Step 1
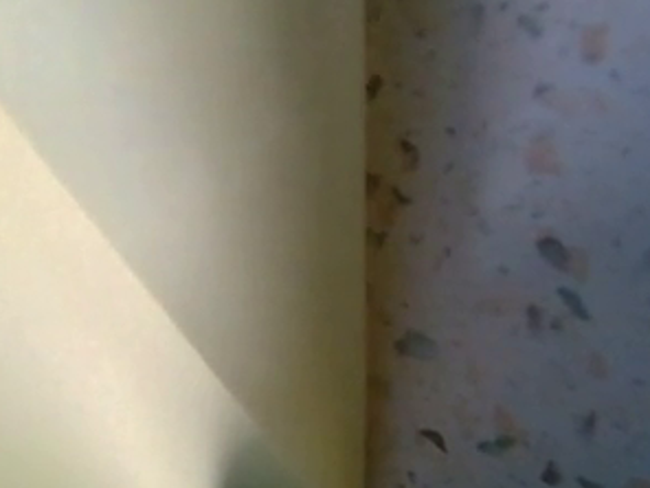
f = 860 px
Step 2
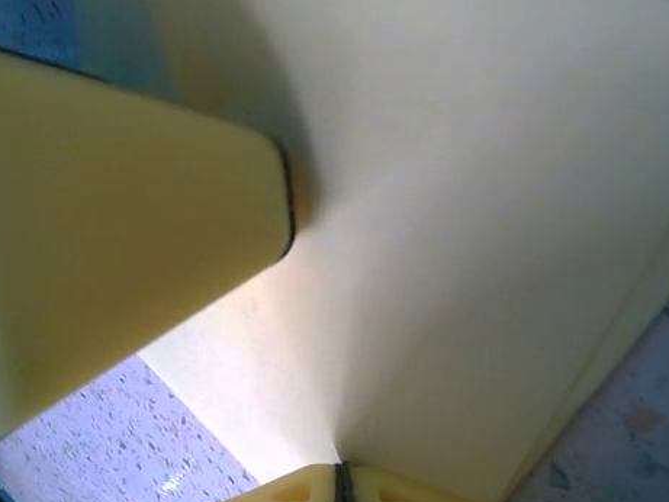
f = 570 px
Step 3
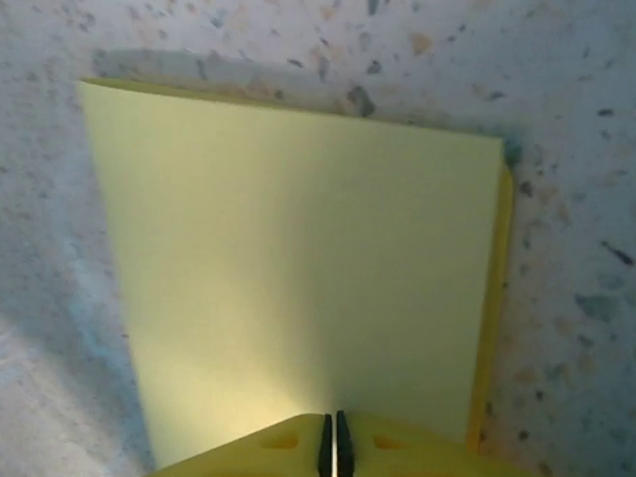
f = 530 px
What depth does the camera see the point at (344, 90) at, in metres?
0.076
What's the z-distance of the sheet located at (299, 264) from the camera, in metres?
0.087
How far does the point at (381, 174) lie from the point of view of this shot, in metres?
0.072
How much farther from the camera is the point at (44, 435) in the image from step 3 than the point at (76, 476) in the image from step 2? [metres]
0.075
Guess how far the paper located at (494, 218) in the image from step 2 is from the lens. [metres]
0.059
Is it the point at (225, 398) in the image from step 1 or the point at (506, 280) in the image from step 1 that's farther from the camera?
point at (225, 398) in the image from step 1
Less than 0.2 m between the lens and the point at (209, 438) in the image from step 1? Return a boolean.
true
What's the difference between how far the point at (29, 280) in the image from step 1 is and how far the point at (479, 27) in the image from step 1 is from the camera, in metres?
0.042
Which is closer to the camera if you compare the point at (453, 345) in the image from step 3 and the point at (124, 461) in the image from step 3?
point at (453, 345) in the image from step 3
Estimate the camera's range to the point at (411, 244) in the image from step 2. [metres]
0.067
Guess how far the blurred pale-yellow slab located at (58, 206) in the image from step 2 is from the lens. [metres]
0.050
